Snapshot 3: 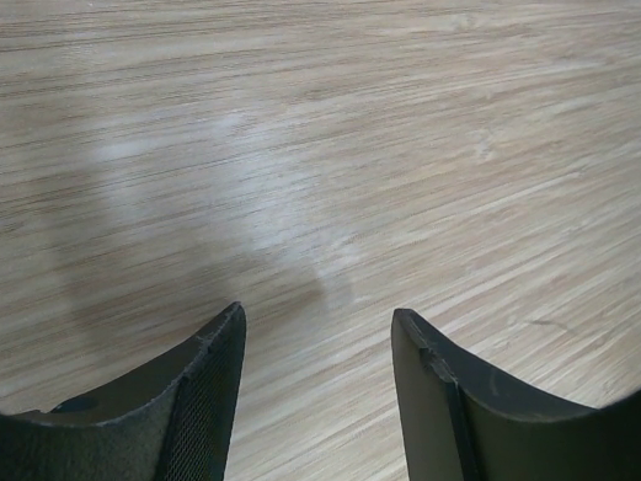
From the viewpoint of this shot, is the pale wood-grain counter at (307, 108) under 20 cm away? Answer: Yes.
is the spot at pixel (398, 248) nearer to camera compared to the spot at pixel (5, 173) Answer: No.
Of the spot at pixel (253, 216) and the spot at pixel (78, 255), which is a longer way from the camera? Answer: The spot at pixel (253, 216).
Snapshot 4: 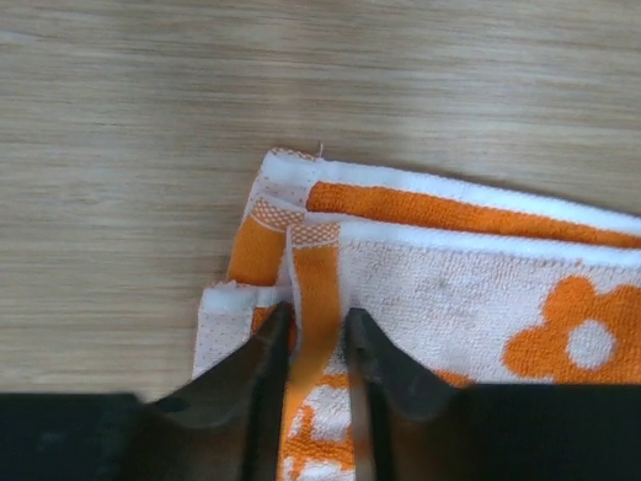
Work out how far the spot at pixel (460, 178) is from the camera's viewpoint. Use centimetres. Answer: 14.4 cm.
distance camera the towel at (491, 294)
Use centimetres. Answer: 15.3 cm.
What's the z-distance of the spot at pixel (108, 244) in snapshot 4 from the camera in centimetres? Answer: 14.5 cm.
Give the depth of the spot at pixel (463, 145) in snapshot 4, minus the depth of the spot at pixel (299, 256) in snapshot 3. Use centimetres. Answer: -2.2 cm.
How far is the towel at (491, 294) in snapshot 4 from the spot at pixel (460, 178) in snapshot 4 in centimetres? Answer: 3.9 cm.
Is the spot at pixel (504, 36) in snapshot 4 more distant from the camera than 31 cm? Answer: No.
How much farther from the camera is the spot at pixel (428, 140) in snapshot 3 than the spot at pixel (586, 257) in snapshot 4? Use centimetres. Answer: 2.9 cm.
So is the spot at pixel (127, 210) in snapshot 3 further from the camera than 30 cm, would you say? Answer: No.
